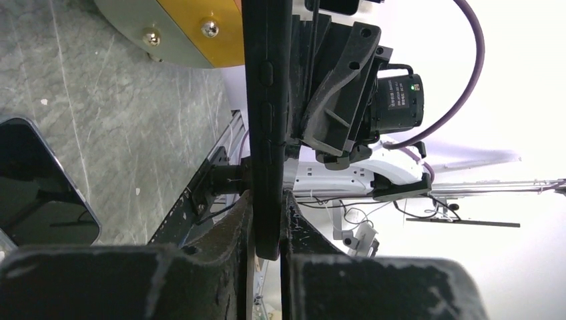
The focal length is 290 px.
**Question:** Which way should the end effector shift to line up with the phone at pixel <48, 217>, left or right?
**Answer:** Left

